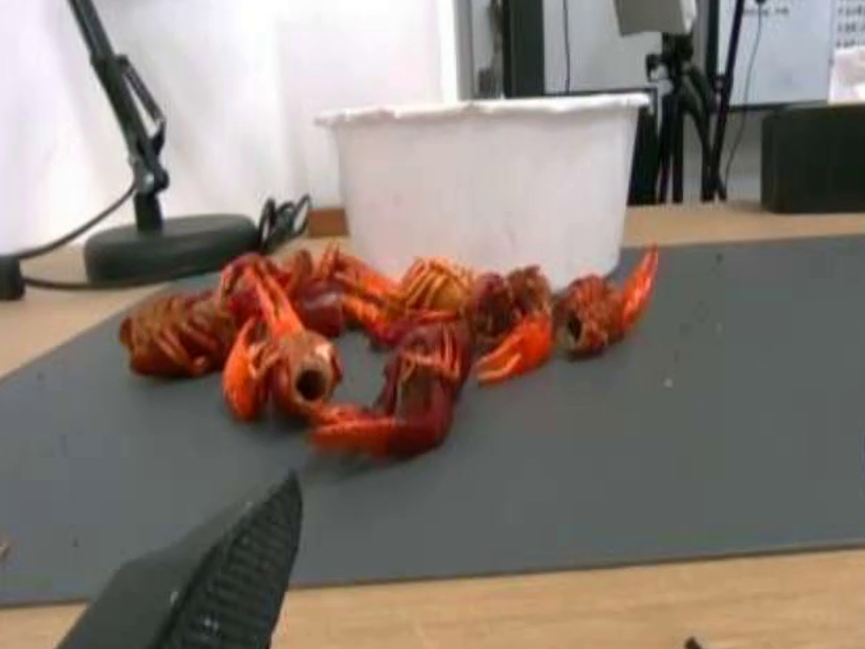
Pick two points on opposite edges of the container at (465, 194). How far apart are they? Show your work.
Actual span ~ 18.3 cm
Opposite edges: (343, 201), (628, 187)
Span in the image = sqrt((628 - 343)**2 + (201 - 187)**2) = 285 px
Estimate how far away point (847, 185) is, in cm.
66.1
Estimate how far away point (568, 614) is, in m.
0.171
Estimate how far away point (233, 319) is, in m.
0.357
